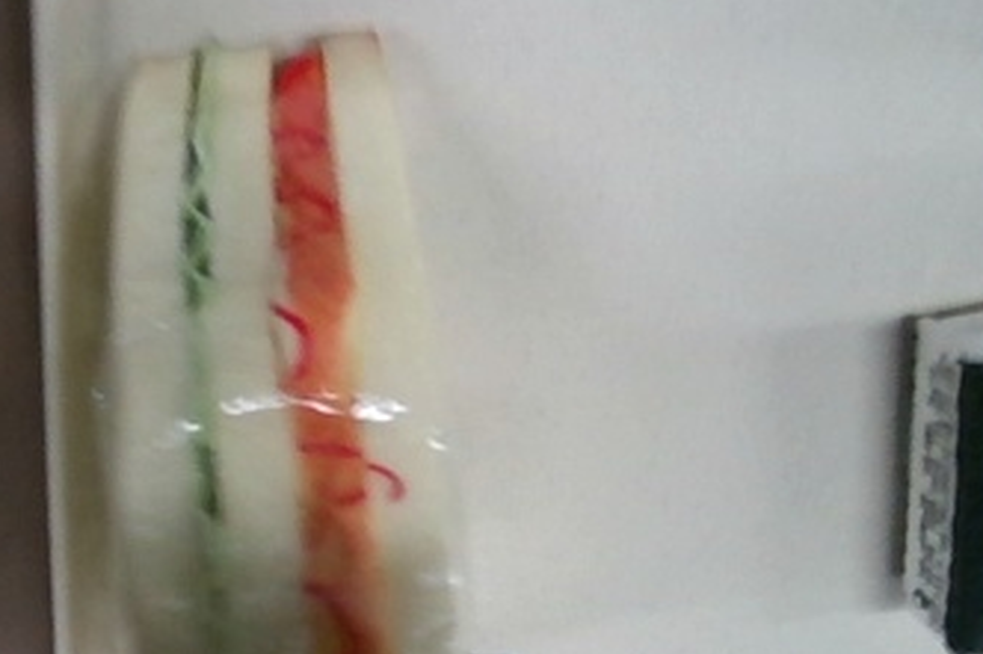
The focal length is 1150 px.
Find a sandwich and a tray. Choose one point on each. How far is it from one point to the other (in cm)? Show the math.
Sandwich: at (273, 492), depth ≈ 16.2 cm
Tray: at (792, 105), depth ≈ 23.7 cm
Offset in the image plane ≈ 12.2 cm
Depth offset = 23.7 − 16.2 = 7.5 cm
Straight-line distance = √(offset in the image plane² + depth offset²) = √(12.2² + 7.5²) = 14.3 cm
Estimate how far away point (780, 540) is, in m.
0.265
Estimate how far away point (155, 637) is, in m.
0.165
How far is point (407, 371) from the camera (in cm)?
17.0
